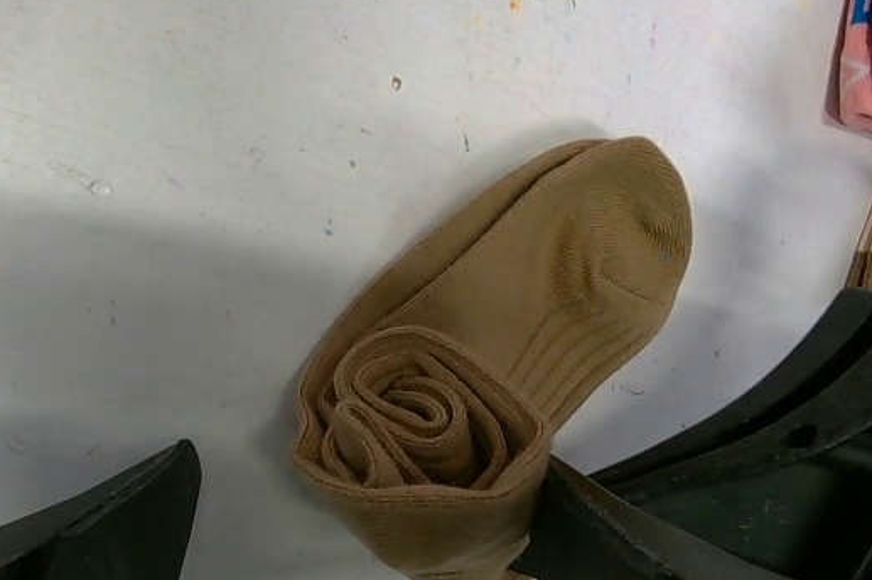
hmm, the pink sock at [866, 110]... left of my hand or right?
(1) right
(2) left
(1) right
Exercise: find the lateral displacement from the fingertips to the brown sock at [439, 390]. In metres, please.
Right: 0.018 meters.
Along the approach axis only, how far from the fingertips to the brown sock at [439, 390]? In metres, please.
0.013 meters.
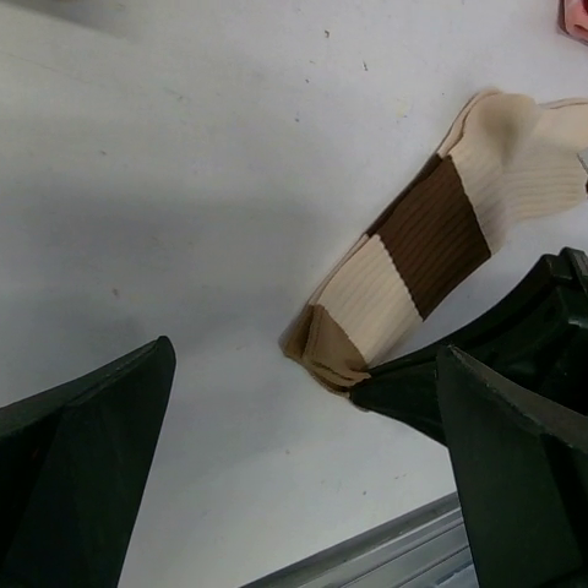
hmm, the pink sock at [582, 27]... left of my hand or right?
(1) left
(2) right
(2) right
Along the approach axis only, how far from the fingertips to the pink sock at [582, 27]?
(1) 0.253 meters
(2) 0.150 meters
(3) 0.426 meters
(1) 0.253 meters
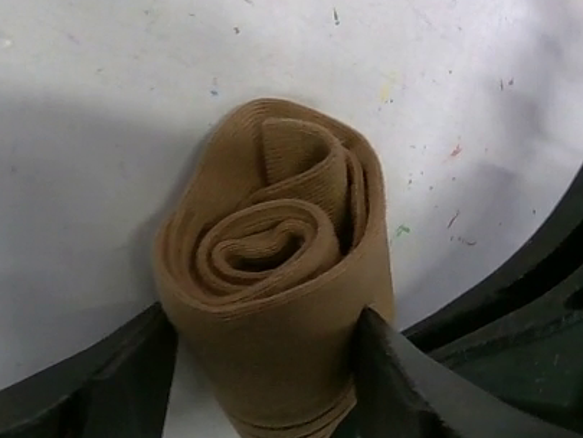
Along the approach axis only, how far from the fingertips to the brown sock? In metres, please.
0.006 meters.
